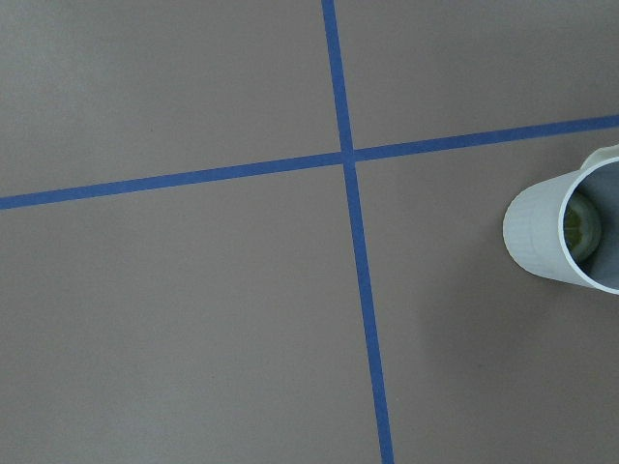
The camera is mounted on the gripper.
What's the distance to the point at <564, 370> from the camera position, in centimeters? Roughly 36.2 centimeters from the viewpoint.
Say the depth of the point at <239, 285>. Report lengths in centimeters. About 37.0 centimeters from the camera.
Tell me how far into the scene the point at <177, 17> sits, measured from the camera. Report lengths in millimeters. 371 millimeters or so.
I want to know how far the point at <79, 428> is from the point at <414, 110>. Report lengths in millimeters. I get 382 millimeters.
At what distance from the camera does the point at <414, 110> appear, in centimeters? Around 36.6 centimeters.
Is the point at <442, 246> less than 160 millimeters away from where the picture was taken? No
